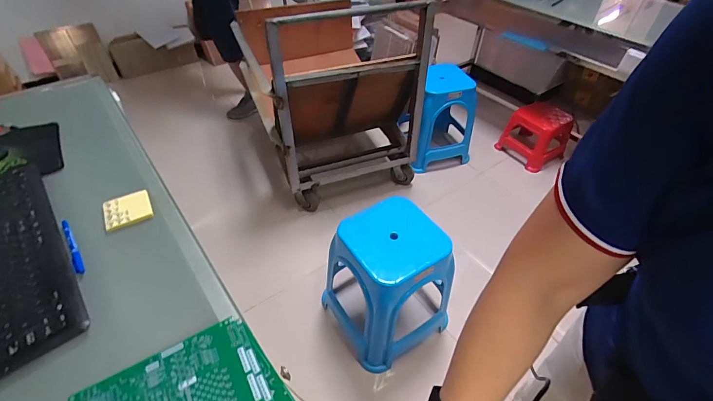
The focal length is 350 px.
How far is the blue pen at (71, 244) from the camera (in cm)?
60.4
